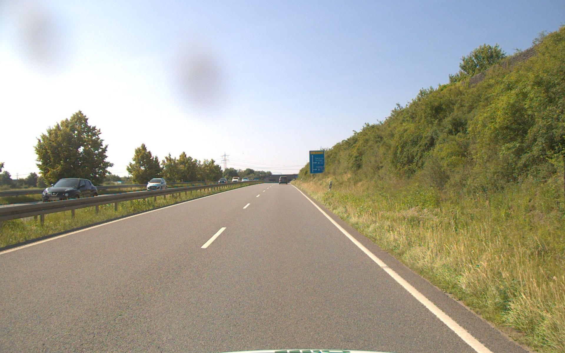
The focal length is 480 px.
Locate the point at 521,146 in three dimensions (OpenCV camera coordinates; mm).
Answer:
(7166, -790, 14567)

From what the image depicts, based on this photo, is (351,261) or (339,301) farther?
(351,261)

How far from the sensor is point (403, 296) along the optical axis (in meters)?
6.16

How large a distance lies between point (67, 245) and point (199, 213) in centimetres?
837

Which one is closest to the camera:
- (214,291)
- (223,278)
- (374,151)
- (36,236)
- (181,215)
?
(214,291)

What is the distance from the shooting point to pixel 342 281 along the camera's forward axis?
22.7 ft

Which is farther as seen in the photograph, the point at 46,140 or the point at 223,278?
the point at 46,140

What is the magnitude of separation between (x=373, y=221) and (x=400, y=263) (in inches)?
207

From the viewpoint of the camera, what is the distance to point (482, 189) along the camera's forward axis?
51.1ft

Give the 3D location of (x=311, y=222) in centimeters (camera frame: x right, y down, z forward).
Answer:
(81, 155, 1581)

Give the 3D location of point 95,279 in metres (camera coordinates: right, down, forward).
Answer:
(-2.78, 1.46, 6.89)

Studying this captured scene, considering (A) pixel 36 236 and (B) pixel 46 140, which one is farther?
(B) pixel 46 140

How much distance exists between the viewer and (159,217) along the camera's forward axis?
1720 centimetres

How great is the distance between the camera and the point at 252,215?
18239 mm

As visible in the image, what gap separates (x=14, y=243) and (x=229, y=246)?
492cm

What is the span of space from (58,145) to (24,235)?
1519 inches

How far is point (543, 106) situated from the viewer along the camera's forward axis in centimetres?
1278

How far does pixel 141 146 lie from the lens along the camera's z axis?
253 ft

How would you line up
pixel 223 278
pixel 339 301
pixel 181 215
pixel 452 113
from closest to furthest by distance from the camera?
1. pixel 339 301
2. pixel 223 278
3. pixel 181 215
4. pixel 452 113

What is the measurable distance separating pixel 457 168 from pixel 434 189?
1186 millimetres

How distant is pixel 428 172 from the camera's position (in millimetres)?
20363

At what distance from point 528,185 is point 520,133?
2.07 m

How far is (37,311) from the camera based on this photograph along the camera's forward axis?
5.30 metres
